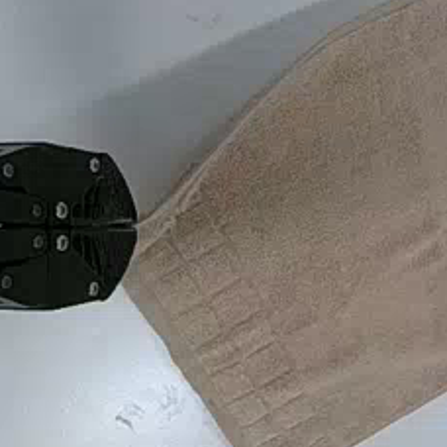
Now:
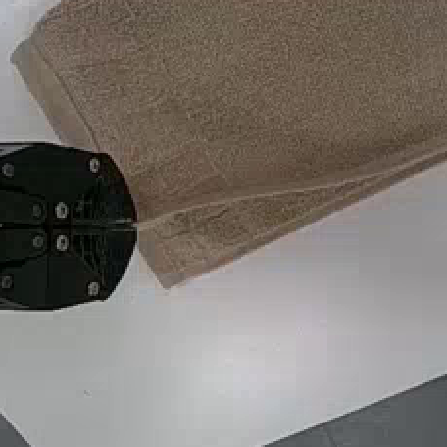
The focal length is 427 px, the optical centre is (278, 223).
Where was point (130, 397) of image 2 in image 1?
out of view
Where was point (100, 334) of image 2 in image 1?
out of view
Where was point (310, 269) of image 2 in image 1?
out of view
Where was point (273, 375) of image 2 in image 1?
out of view
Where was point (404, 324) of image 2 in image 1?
out of view
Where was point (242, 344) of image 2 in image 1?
out of view
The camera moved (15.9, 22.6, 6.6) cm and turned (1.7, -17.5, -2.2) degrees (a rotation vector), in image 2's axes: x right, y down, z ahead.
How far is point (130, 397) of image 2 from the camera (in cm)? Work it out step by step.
Match in image 1: out of view, so can't triangulate
Depth by eye ≈ 32.2 cm
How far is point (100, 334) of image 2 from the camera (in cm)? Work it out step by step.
Match in image 1: out of view, so can't triangulate
Depth by eye ≈ 30.4 cm
